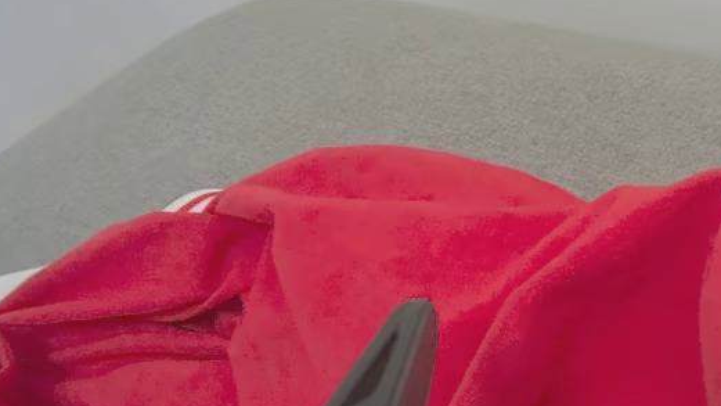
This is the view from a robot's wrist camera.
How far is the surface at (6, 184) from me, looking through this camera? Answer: 0.472 m
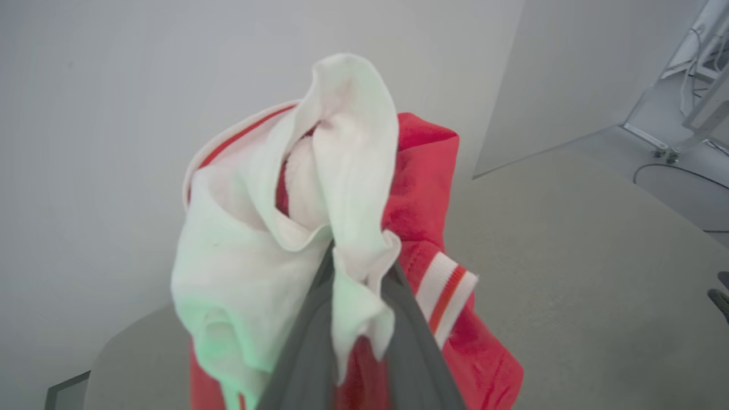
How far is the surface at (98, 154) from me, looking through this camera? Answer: 0.401 m
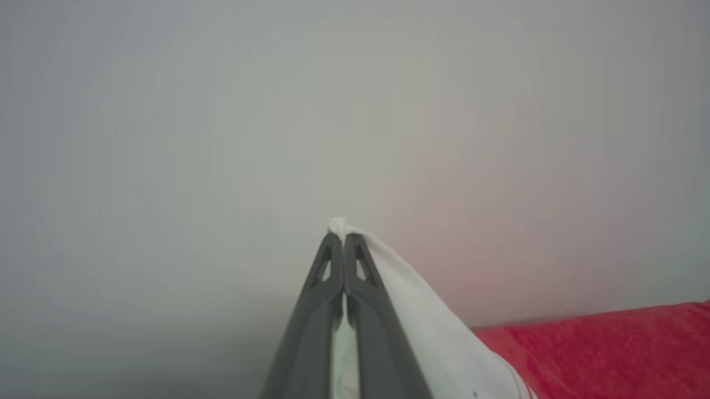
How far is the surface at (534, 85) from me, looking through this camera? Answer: 0.286 m
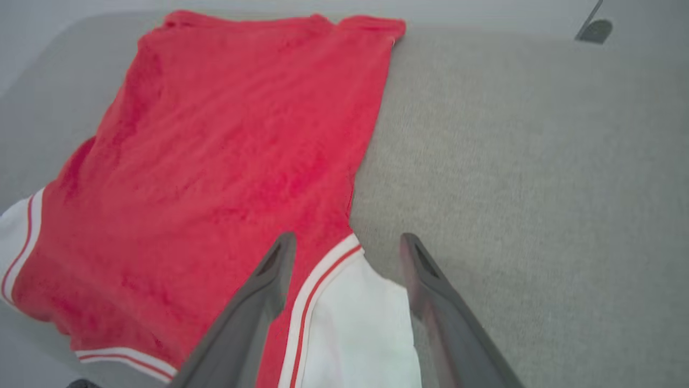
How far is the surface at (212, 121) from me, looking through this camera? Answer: 0.287 m
